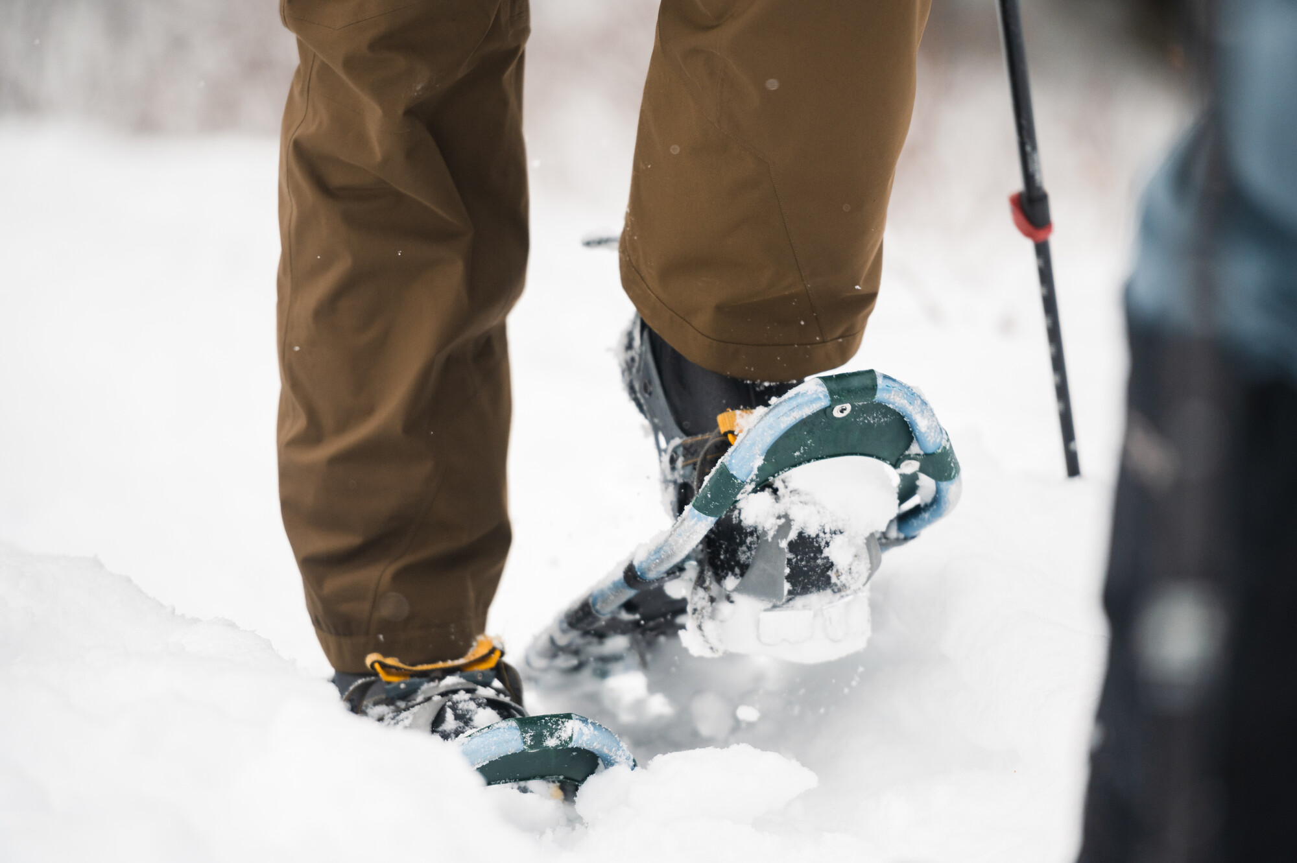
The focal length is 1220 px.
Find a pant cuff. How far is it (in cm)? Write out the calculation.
Pixel: (730, 350)
Edge pixels: (621, 285), (842, 363)
Size in the image = sqrt((842 - 621)^2 + (363 - 285)^2) = 234 px
Actual size ≈ 19.8 cm
Distance = focal length * actual size / size in the image = 1220 * 19.8 / 234 = 103.2 cm
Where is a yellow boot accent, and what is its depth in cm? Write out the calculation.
Pixel: (462, 664)
Edge pixels: (366, 666), (503, 653)
Size in the image = sqrt((503 - 366)^2 + (666 - 653)^2) = 138 px
Actual size ≈ 12.3 cm
Distance = focal length * actual size / size in the image = 1220 * 12.3 / 138 = 108.7 cm
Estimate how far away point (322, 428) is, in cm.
108.2
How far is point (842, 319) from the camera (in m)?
1.035
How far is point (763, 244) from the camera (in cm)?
98.0
